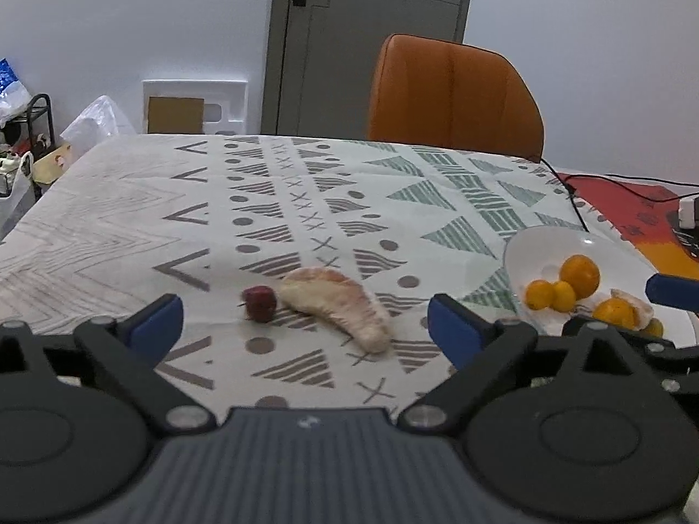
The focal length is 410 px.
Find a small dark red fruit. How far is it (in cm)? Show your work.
Pixel: (261, 301)
Endpoints: (255, 286), (266, 322)
Size in the image = sqrt((266 - 255)^2 + (322 - 286)^2) = 38 px
True size: about 2.5 cm
Distance = focal length * true size / size in the image = 410 * 2.5 / 38 = 27.0 cm
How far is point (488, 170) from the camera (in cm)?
55.7
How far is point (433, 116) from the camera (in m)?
0.84
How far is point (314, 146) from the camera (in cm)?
55.4
